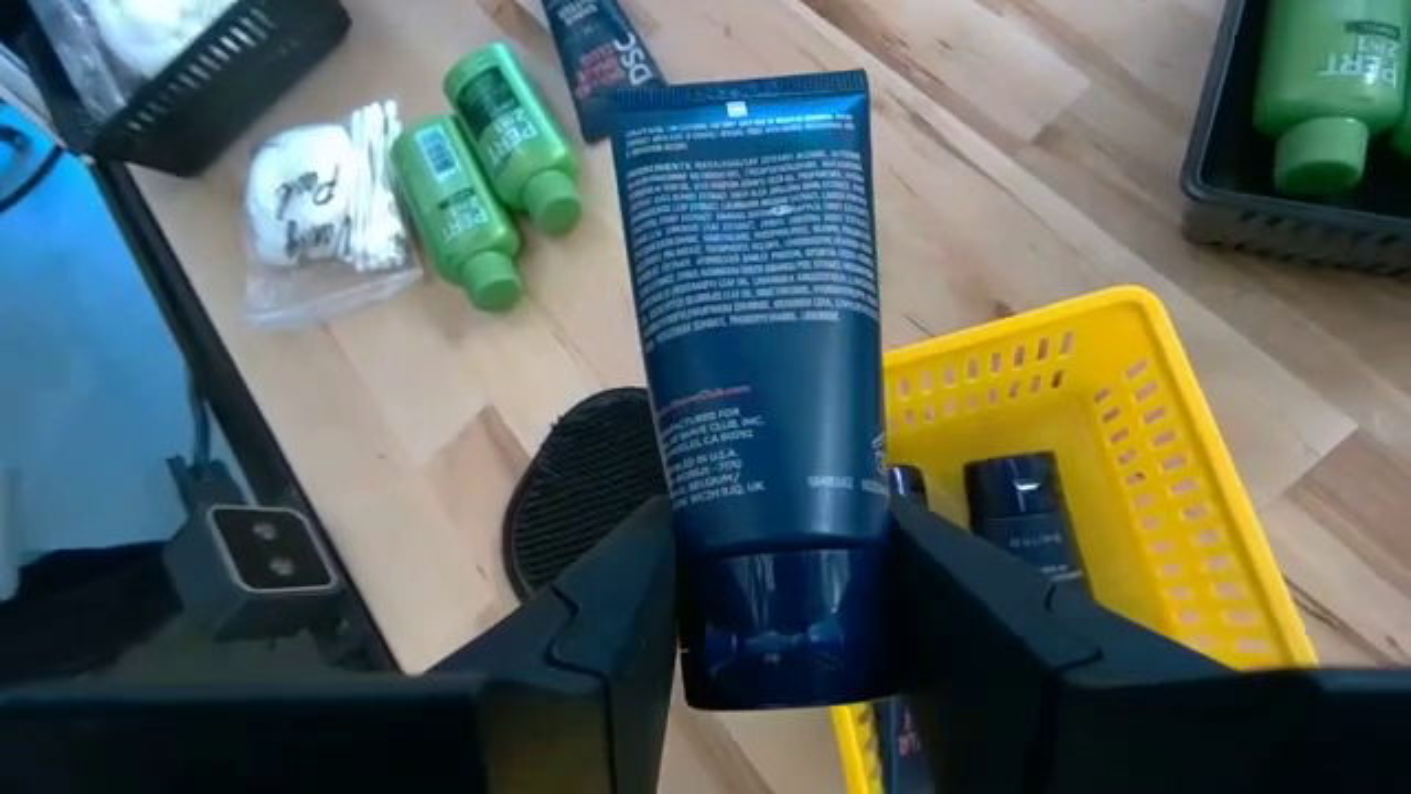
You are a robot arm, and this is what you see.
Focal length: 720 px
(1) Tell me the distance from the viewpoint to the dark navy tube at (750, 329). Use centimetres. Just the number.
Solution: 9.4
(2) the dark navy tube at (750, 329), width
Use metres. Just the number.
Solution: 0.031
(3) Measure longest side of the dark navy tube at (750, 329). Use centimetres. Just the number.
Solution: 8.1
